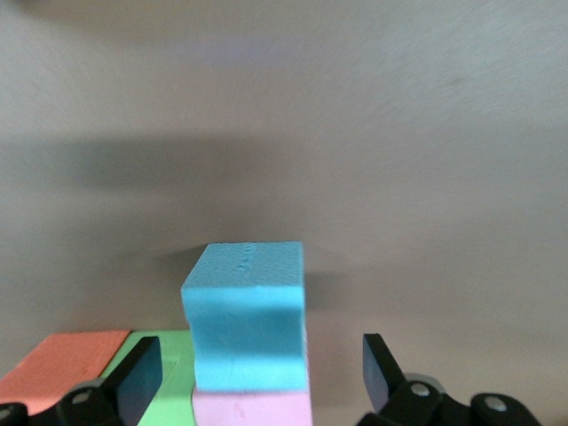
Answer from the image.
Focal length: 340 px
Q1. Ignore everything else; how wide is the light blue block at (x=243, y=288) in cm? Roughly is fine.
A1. 5 cm

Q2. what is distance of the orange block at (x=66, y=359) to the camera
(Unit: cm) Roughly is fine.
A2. 21 cm

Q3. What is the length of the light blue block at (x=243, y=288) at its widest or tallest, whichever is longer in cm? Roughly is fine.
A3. 8 cm

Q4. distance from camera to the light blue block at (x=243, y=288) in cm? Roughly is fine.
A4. 16 cm

